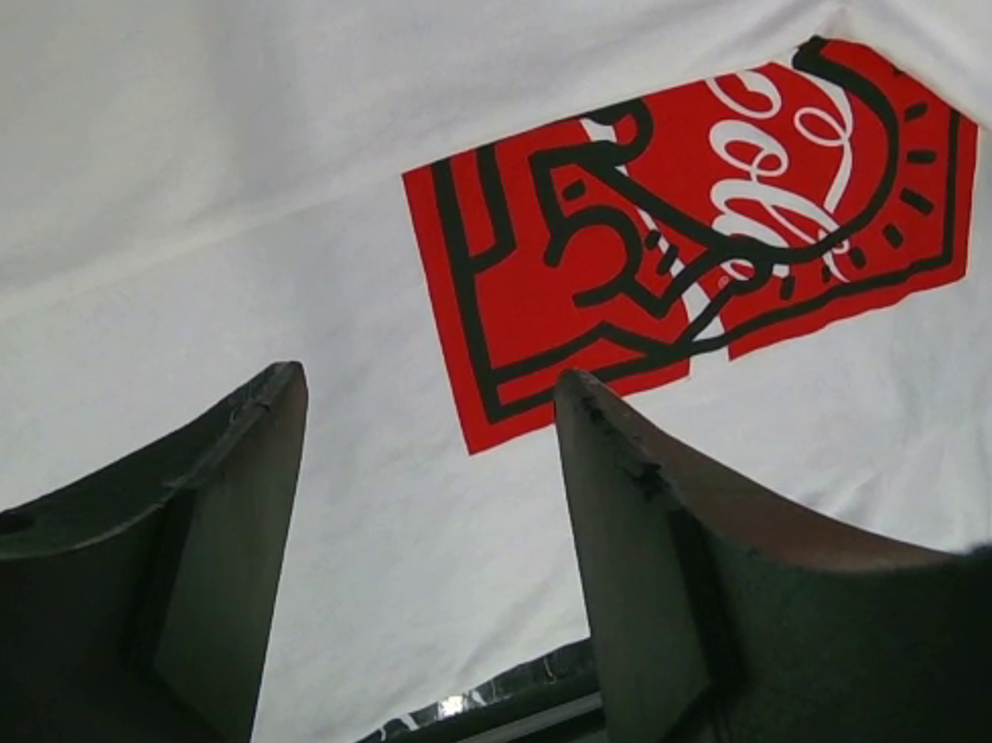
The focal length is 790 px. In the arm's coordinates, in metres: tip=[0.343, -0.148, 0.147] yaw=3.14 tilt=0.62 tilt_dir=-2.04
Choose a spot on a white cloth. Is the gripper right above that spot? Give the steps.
White cloth: at (195, 90)
Going straight down, the gripper lands at: (312, 220)
Gap right in the picture ≈ -0.035 m
Gap up in the picture ≈ 0.044 m
Picture right, in the arm's axes = (cos(yaw), sin(yaw)) = (cos(3.14), sin(3.14)) = (-1.000, 0.002)
Picture up, in the arm's axes = (-sin(yaw), cos(yaw)) = (-0.002, -1.000)
Move = gap right · picture right + gap up · picture up = -0.035 · (-1.000, 0.002) + 0.044 · (-0.002, -1.000) = (0.035, -0.044) m
Target = tip + move = (0.343, -0.148) + (0.035, -0.044) = (0.378, -0.192) m
Distance to move = √(0.035² + (-0.044)²) = 0.056 m
Lined up (within 0.02 m)? 0.056 ≥ 0.02, so no
